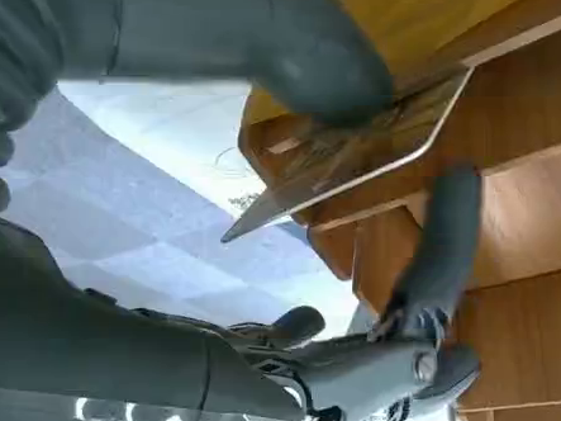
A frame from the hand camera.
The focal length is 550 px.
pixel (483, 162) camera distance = 13 centimeters.
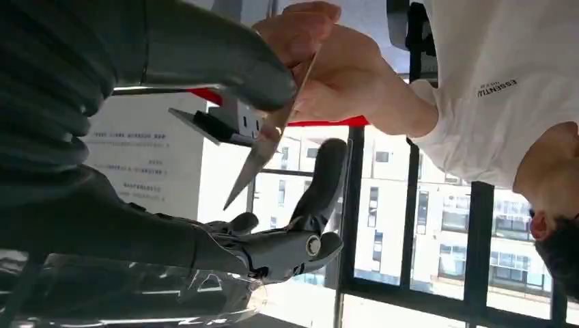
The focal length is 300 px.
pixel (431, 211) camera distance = 316 centimeters.
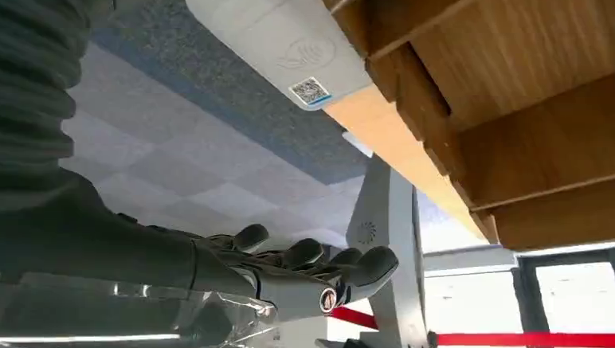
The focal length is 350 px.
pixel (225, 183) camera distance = 230 centimeters.
